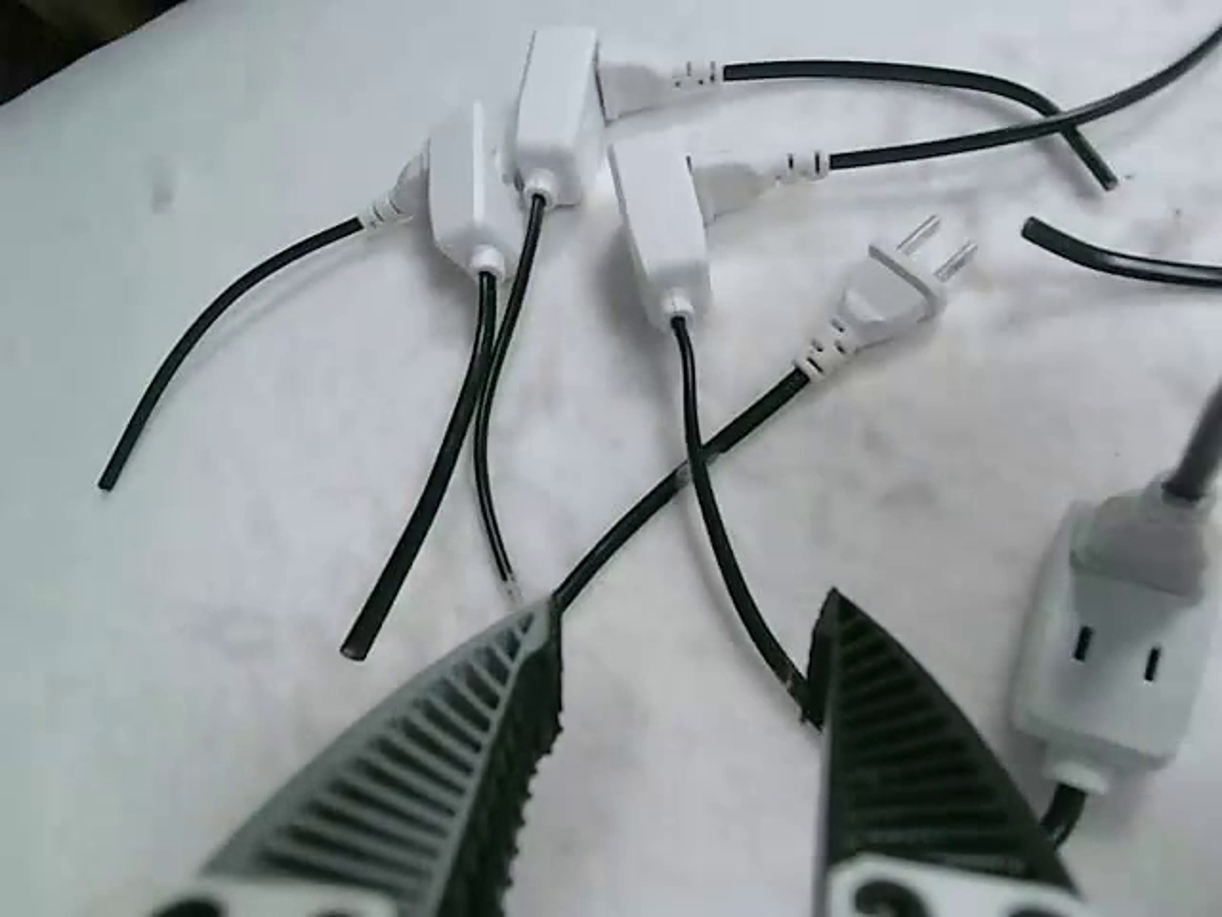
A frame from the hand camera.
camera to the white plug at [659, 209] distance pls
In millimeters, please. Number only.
225
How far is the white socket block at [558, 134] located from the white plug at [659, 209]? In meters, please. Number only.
0.047
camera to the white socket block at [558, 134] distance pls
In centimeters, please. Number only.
24.9
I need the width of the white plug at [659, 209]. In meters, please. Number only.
0.020
